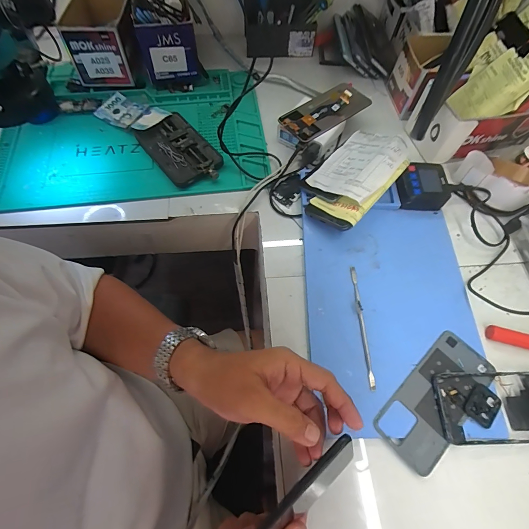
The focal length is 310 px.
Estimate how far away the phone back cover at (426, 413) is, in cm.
36.4
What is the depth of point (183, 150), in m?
0.51
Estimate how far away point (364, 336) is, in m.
0.39
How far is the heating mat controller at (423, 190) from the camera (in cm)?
48.4
